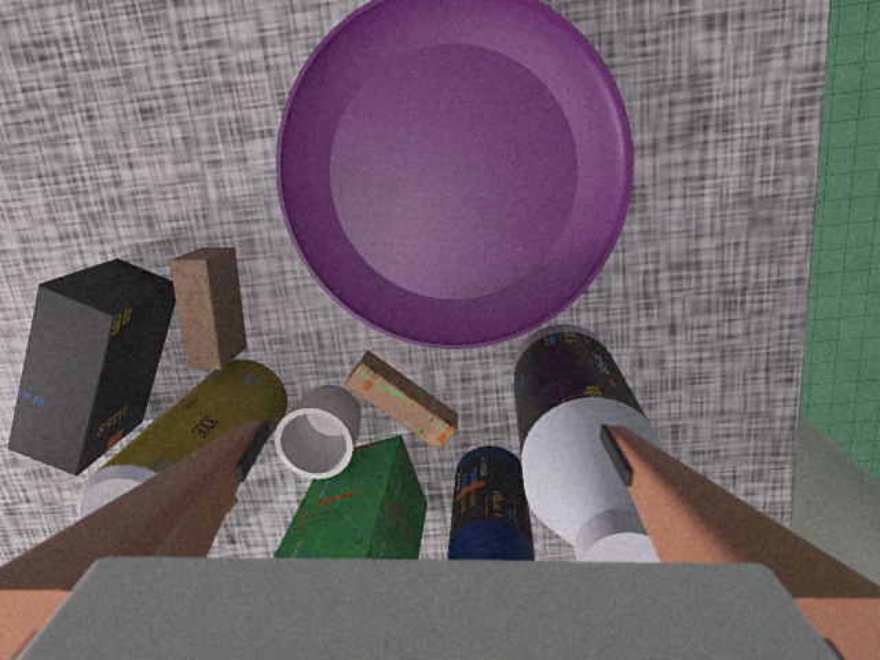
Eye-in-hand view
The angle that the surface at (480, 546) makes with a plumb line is 21°.
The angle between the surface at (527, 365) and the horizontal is 90°.
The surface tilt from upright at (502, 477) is 0°.
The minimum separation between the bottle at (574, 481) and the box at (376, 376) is 4 cm.
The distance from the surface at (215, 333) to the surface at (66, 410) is 9 cm.
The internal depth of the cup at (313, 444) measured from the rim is 4 cm.
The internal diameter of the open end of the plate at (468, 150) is 19 cm.
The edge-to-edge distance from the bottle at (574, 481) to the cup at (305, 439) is 10 cm.
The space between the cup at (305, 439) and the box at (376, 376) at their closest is 1 cm.
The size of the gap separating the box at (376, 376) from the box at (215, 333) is 7 cm.
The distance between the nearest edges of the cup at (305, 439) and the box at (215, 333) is 4 cm.
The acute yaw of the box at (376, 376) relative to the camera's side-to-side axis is 36°.
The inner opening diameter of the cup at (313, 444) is 4 cm.
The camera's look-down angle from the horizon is 71°.
